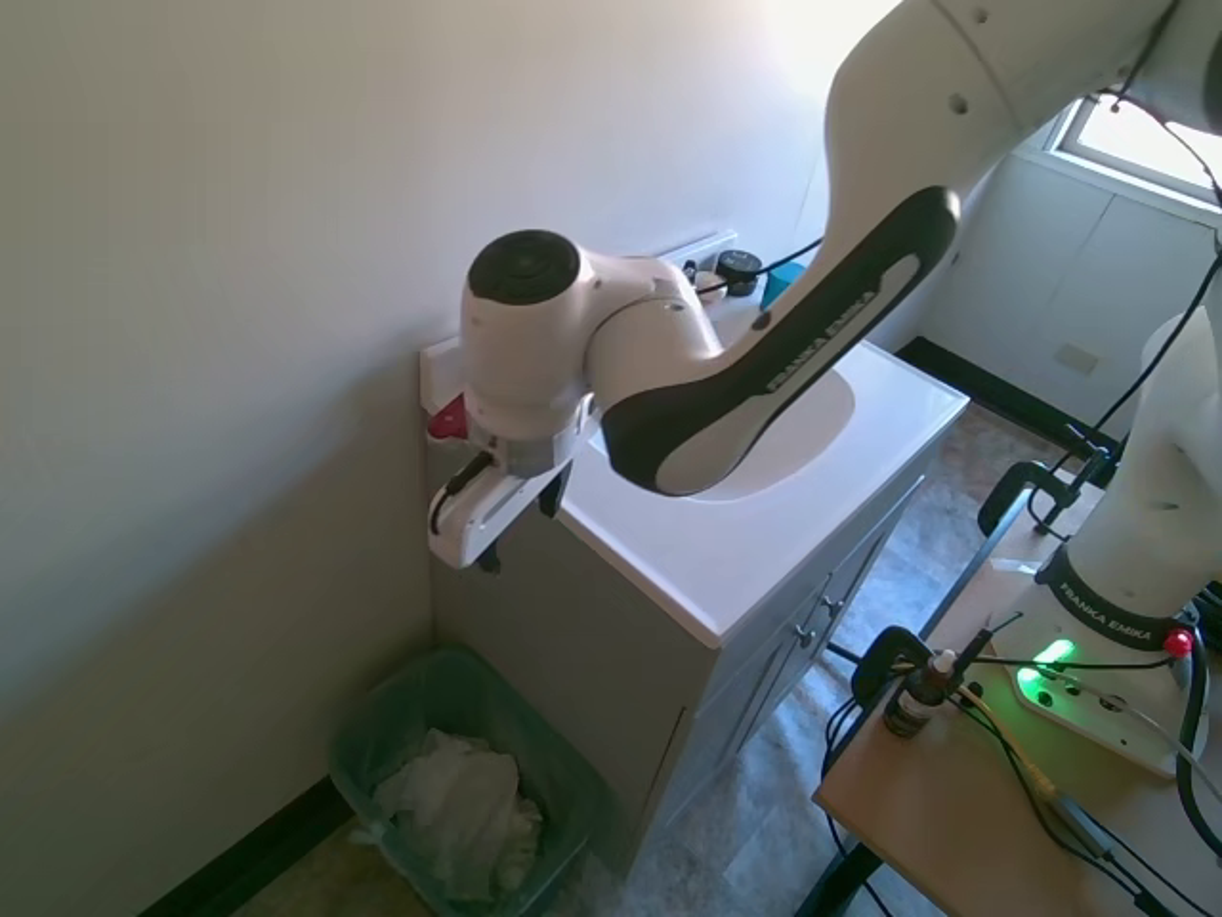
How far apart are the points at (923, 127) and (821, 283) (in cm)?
9.9
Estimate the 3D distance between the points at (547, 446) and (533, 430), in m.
0.02
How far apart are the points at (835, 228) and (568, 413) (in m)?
0.22
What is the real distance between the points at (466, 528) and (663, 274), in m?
0.24
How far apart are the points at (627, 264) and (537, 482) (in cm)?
21.5
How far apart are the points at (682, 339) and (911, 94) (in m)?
0.19
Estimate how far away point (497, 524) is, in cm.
62.2
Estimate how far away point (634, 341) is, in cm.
50.5
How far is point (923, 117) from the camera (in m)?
0.42
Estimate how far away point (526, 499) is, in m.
0.65
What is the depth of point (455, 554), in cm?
60.4
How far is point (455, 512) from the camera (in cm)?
57.4
